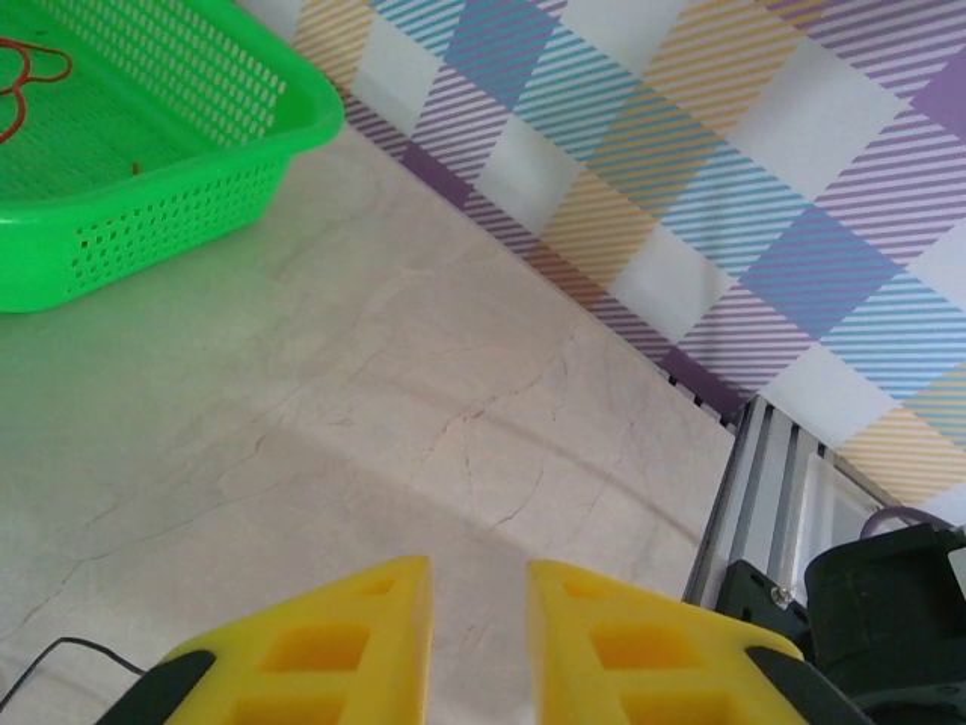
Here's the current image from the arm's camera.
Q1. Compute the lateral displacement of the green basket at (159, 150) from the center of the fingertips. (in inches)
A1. left by 8.4 in

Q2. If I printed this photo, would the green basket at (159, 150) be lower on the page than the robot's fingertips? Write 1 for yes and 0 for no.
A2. 0

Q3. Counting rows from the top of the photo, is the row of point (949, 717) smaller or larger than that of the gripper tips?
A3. larger

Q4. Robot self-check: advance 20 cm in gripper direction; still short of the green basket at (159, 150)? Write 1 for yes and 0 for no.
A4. 1

